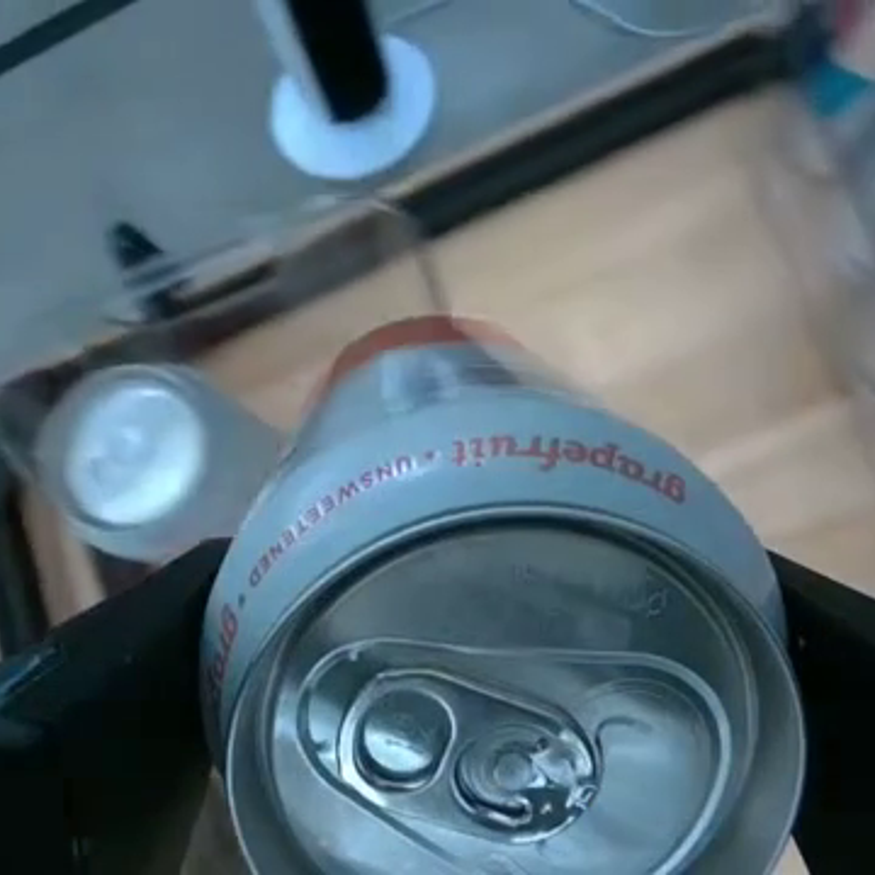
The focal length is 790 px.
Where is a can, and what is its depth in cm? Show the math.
Location: (506, 706)
Edge pixels: (212, 595), (778, 595)
Apparent size = 778 - 212 = 566 px
Actual size: about 5.8 cm
Distance from the camera = focal length * actual size / apparent size = 790 * 5.8 / 566 = 8.1 cm
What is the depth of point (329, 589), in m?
0.07
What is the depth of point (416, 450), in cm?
7.9
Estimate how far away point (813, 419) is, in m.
0.33
